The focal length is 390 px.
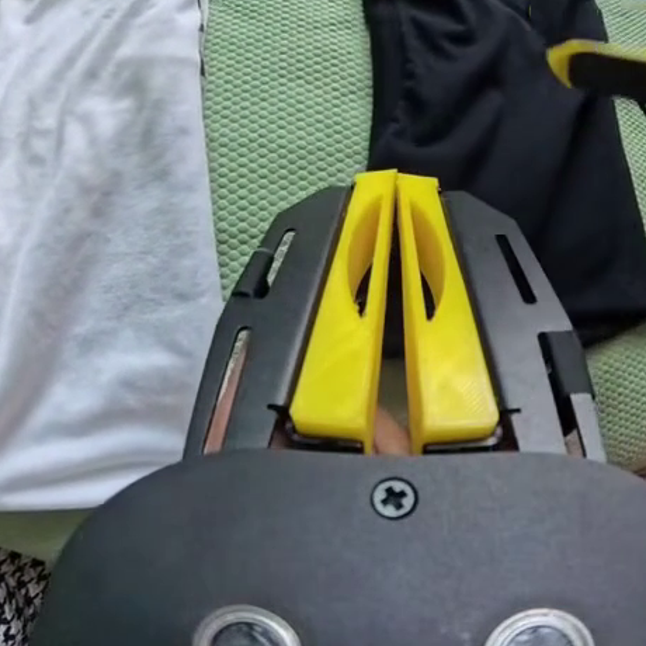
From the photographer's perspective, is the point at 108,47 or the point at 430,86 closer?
the point at 108,47

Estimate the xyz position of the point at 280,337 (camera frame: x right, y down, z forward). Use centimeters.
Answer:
(-0.9, 0.3, 8.3)

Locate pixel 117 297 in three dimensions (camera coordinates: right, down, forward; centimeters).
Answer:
(-11.6, -0.8, 21.3)

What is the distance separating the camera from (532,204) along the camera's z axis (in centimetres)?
25.3

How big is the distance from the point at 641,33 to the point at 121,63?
583 millimetres

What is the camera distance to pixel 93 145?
0.617 ft

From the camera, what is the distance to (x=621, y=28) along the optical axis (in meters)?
0.291

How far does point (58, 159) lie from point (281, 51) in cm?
18.2

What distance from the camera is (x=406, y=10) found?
0.825ft

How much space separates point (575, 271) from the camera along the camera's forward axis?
0.265 m

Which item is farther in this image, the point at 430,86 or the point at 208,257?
the point at 430,86

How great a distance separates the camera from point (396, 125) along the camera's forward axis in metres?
0.251

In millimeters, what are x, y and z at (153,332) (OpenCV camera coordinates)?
(-93, 9, 214)

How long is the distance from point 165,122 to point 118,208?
0.177 feet

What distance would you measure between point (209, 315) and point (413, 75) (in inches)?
8.69

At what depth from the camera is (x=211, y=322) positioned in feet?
0.705

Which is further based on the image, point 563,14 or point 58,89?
point 563,14

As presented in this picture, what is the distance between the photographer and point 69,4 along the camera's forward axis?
0.607 feet

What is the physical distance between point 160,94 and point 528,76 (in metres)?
0.285

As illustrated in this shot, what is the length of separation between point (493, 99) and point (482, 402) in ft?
0.911

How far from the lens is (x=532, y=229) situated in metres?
0.254
